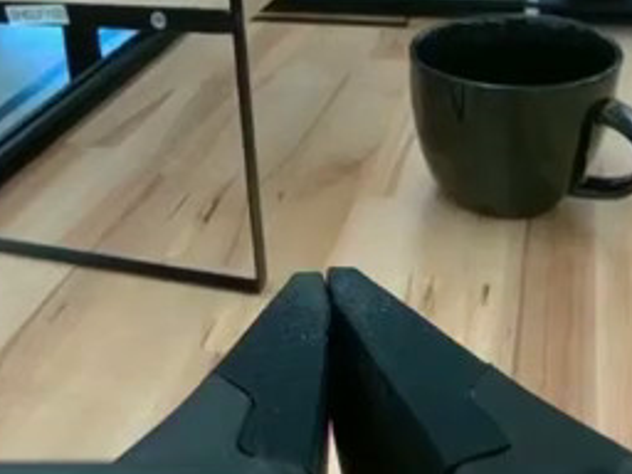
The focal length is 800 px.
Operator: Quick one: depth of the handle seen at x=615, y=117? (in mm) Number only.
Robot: 403
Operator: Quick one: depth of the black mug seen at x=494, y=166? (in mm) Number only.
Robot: 420
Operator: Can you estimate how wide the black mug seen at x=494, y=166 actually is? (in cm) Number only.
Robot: 10.0
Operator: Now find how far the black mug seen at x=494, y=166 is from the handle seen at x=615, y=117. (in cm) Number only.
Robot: 6.4
